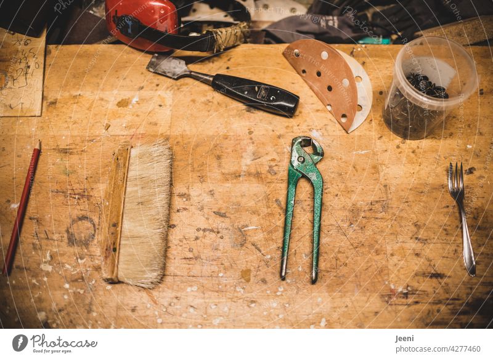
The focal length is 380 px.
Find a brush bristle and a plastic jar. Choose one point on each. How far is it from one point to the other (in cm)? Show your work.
Brush bristle: pixel (146, 215), depth ≈ 55.7 cm
Plastic jar: pixel (439, 72), depth ≈ 57.3 cm
Difference in the image plane ≈ 48.3 cm
Depth difference = 57.3 - 55.7 = 1.6 cm
Straight-line distance = √(difference in the image plane² + depth difference²) = √(48.3² + 1.6²) = 48.3 cm
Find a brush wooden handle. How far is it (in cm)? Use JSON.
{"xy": [114, 212], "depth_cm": 54.9}
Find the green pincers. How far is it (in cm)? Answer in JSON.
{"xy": [315, 177], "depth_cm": 56.2}
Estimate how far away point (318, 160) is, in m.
0.57
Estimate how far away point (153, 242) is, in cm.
54.9
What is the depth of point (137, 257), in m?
0.54
